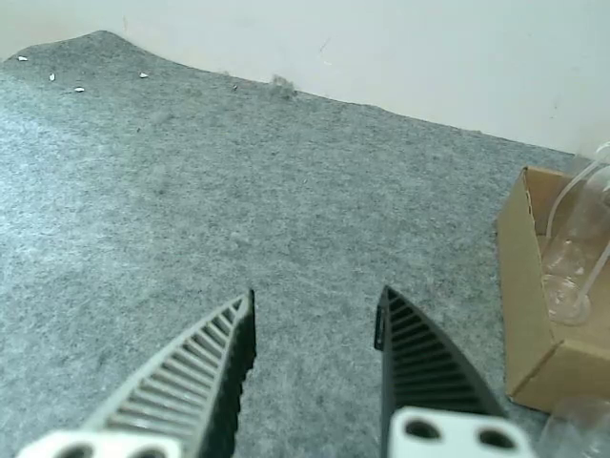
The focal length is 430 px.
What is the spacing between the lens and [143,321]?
244 millimetres

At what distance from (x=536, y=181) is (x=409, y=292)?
12.1 cm

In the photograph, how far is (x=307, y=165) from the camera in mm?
378

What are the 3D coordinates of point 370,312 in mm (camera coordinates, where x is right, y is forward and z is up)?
(40, 260, -49)

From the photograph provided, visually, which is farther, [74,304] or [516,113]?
[516,113]

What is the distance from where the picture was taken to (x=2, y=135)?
1.254 ft

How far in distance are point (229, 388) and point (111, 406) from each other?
0.023 meters

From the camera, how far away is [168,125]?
0.413m

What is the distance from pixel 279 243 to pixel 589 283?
20.8cm

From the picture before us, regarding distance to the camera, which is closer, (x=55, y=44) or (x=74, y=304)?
(x=74, y=304)

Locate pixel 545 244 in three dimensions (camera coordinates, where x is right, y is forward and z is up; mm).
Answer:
(175, 313, -10)

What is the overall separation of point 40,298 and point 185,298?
0.083 metres

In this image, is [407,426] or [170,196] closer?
[407,426]

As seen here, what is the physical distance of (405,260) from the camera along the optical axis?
0.297 metres

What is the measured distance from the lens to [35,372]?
218 millimetres

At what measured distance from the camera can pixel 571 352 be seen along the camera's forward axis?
186 mm

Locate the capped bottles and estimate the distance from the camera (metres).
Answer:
[572,259], 0.304 metres

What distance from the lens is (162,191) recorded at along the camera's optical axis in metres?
0.337
